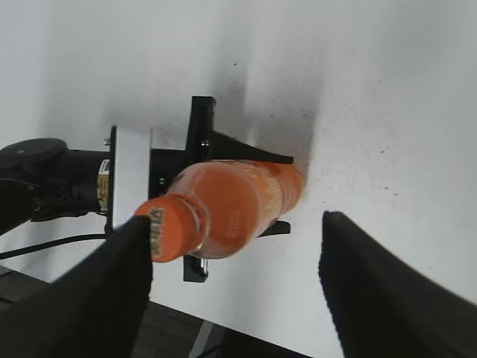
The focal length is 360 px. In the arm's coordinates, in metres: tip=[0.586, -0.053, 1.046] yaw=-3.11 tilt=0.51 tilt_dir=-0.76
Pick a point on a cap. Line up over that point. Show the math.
Cap: at (163, 227)
Spot straight below the gripper: (327, 171)
Gap right in the image ~ -0.046 m
Gap up in the image ~ -0.006 m
Image right, in the arm's axes = (cos(yaw), sin(yaw)) = (cos(-3.11), sin(-3.11)) = (-1.000, -0.032)
Image up, in the arm's axes = (-sin(yaw), cos(yaw)) = (0.032, -1.000)
Move = gap right * image right + gap up * image up = -0.046 * (-1.000, -0.032) + (-0.006) * (0.032, -1.000) = (0.046, 0.007) m
Target = tip + move = (0.586, -0.053) + (0.046, 0.007) = (0.632, -0.046) m
Length of the move = sqrt(0.046**2 + 0.007**2) = 0.047 m
Already lined up (within 0.02 m)? 0.047 >= 0.02, so no
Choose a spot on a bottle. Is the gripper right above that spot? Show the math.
Bottle: at (238, 205)
Spot straight below the gripper: (327, 171)
Gap right in the image ~ -0.028 m
Gap up in the image ~ -0.003 m
Image right, in the arm's axes = (cos(yaw), sin(yaw)) = (cos(-3.11), sin(-3.11)) = (-1.000, -0.032)
Image up, in the arm's axes = (-sin(yaw), cos(yaw)) = (0.032, -1.000)
Move = gap right * image right + gap up * image up = -0.028 * (-1.000, -0.032) + (-0.003) * (0.032, -1.000) = (0.028, 0.004) m
Target = tip + move = (0.586, -0.053) + (0.028, 0.004) = (0.614, -0.049) m
Length of the move = sqrt(0.028**2 + 0.004**2) = 0.028 m
Lined up (within 0.02 m)? 0.028 >= 0.02, so no
